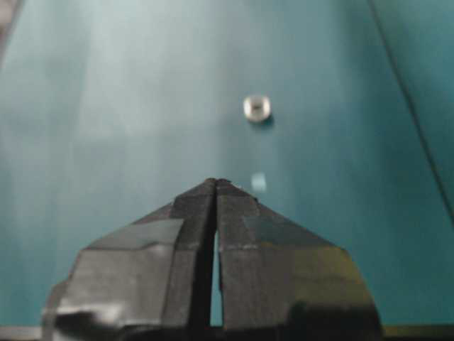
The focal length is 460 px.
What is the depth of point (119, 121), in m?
0.449
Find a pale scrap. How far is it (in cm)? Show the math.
Pixel: (259, 182)
Edge pixels: (258, 172), (258, 192)
Apparent size = 192 - 172 = 20 px
Actual size ≈ 1.8 cm
Distance = focal length * actual size / apparent size = 460 * 1.8 / 20 = 41.4 cm
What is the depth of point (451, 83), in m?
0.420
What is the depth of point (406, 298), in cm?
33.9
